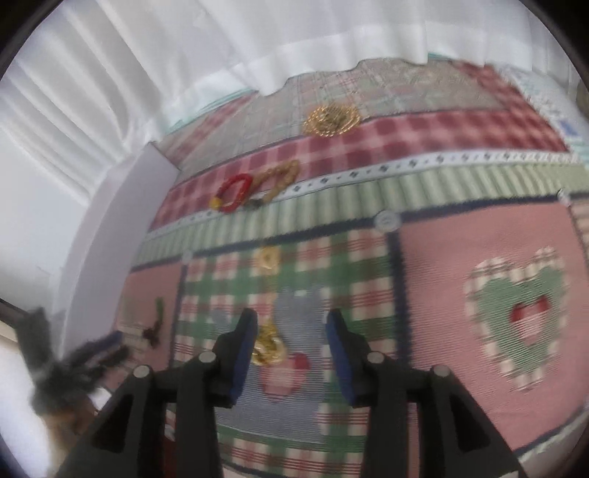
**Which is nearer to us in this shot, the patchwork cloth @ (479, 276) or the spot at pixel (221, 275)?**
The patchwork cloth @ (479, 276)

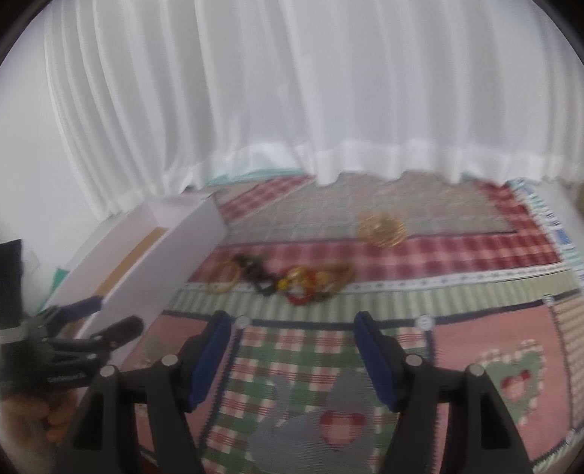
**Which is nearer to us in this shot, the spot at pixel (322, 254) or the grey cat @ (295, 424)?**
The grey cat @ (295, 424)

